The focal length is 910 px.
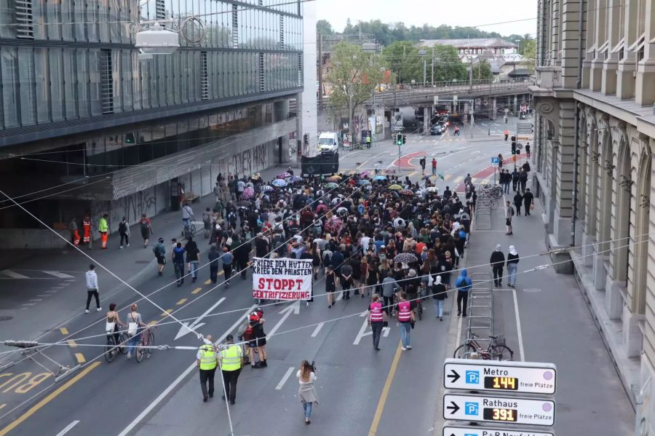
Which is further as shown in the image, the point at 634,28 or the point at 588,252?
the point at 588,252

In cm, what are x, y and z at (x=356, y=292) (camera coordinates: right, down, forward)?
(92, 240, 2931)

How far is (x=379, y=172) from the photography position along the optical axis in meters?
63.8

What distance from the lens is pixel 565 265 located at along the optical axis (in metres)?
32.6

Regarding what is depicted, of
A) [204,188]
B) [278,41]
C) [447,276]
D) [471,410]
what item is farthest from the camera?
[278,41]

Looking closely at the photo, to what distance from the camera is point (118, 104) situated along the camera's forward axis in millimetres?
36000

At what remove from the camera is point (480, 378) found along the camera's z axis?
36.3 feet

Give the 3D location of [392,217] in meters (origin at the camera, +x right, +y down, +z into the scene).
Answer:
(2.54, -0.03, 35.59)

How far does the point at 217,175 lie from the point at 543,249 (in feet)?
78.1

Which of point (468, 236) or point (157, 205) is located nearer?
point (468, 236)

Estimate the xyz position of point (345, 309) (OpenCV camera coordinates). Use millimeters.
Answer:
(536, 2754, 27453)

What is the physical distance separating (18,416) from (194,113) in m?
31.6

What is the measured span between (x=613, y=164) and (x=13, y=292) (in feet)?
62.6

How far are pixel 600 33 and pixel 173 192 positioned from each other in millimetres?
25309

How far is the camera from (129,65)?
1475 inches

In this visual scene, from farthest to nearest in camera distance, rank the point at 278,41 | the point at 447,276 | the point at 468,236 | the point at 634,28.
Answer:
the point at 278,41, the point at 468,236, the point at 447,276, the point at 634,28

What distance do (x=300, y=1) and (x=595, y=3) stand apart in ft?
42.1

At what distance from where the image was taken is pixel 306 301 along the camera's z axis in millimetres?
27953

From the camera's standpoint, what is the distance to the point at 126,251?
119 feet

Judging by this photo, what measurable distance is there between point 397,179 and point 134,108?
53.5 feet

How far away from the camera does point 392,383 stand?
20.7 meters

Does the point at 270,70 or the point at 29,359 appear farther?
the point at 270,70

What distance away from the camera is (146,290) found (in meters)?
30.1
